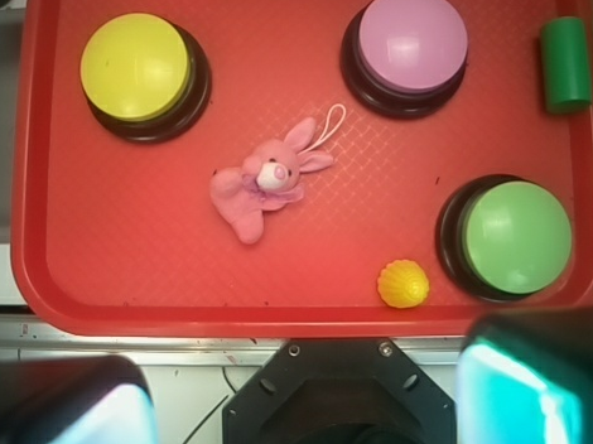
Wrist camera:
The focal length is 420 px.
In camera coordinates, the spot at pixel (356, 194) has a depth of 0.289 m.
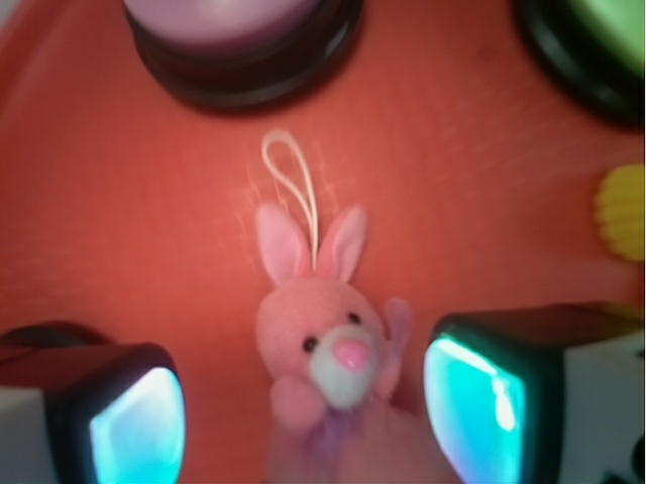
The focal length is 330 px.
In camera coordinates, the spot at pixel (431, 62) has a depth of 0.116 m.
